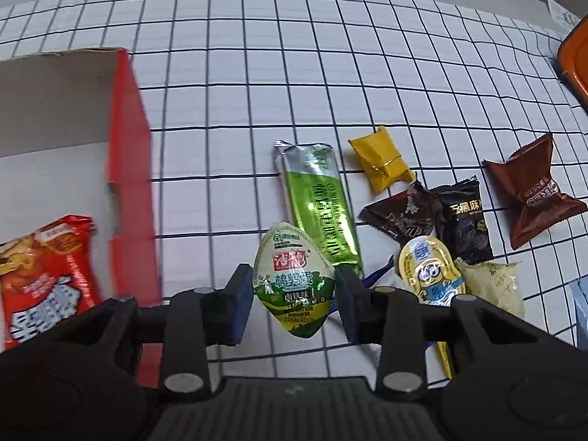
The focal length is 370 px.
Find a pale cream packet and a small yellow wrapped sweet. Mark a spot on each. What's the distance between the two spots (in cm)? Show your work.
Pale cream packet: at (497, 285), depth: about 25.3 cm
Small yellow wrapped sweet: at (380, 159), depth: about 30.2 cm
Offset across the image: about 13.2 cm
Depth offset = 30.2 - 25.3 = 4.9 cm
Straight-line distance = sqrt(offset across the image^2 + depth offset^2) = sqrt(13.2^2 + 4.9^2) = 14.1 cm
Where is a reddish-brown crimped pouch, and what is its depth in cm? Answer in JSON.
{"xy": [534, 195], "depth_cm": 29.0}
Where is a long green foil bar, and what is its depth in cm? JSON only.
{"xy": [323, 201], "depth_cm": 28.0}
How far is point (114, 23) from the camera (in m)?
0.35
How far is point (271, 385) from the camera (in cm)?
6.0
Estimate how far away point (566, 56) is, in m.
0.42
